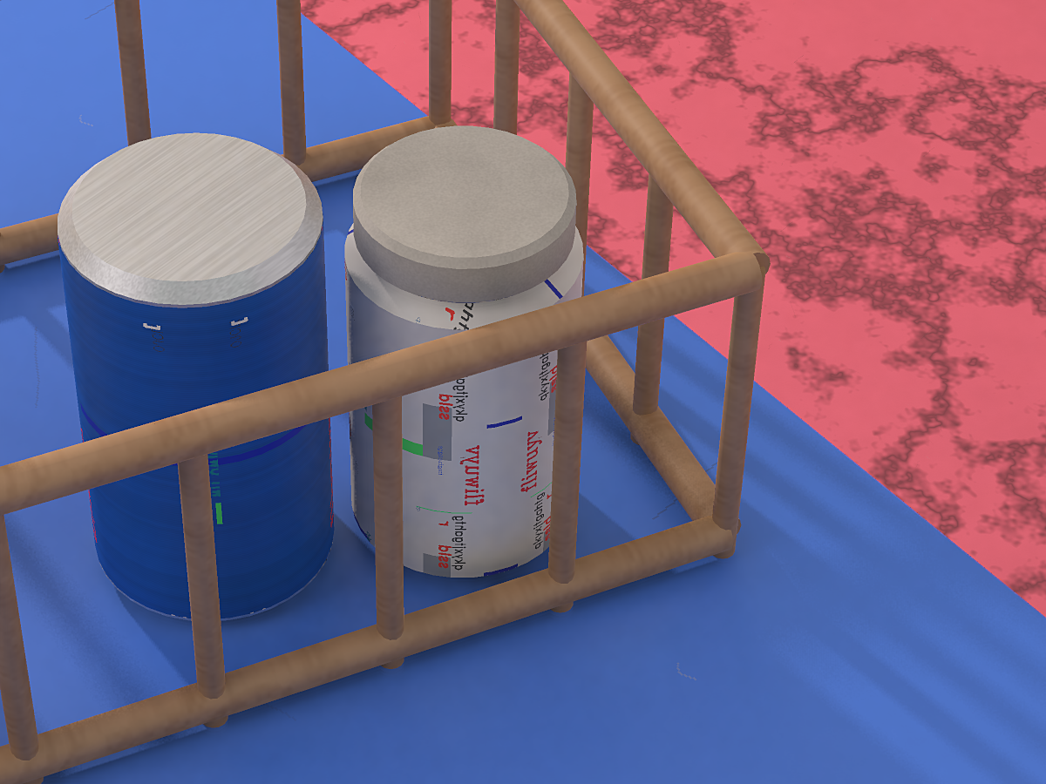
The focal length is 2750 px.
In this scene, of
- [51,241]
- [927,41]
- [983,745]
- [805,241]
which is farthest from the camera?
[927,41]

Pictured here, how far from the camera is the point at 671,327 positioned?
0.837 meters

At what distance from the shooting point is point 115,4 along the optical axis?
0.806 m

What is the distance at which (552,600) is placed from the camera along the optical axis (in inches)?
29.25

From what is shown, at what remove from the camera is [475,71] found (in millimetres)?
2230

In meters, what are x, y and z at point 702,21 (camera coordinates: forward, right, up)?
(2.289, 0.150, 0.309)

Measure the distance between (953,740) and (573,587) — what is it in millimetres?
109

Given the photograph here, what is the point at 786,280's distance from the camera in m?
2.051

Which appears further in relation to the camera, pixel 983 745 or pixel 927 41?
pixel 927 41

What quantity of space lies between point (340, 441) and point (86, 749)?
0.450 feet

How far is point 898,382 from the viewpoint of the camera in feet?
6.471

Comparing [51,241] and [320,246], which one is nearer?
[320,246]

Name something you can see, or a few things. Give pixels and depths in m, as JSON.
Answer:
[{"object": "jar", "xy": [442, 275], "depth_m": 0.681}]

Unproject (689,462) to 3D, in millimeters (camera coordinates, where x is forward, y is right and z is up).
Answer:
(777, 47, -20)

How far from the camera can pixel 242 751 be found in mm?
714

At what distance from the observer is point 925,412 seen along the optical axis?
6.399 ft

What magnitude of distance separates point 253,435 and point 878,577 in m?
0.201

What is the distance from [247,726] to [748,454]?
173 millimetres
